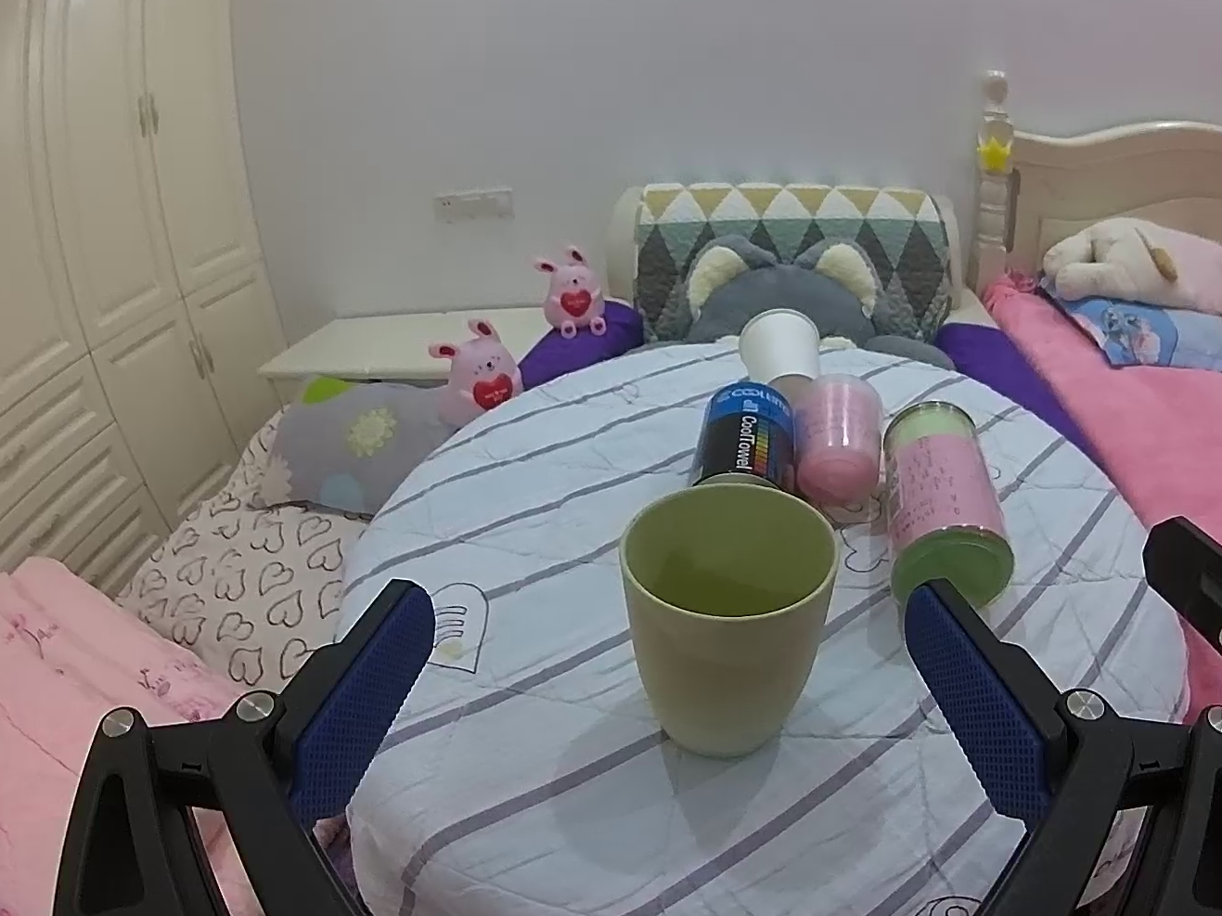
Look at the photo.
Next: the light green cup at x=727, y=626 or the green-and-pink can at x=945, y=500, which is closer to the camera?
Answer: The light green cup.
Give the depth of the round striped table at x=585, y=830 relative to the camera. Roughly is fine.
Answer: 18 centimeters.
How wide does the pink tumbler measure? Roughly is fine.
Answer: 5 centimeters.
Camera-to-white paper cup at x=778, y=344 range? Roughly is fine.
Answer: 45 centimeters.
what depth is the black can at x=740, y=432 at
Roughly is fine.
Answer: 33 centimeters.
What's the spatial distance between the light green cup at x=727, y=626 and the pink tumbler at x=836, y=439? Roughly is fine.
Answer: 20 centimeters.
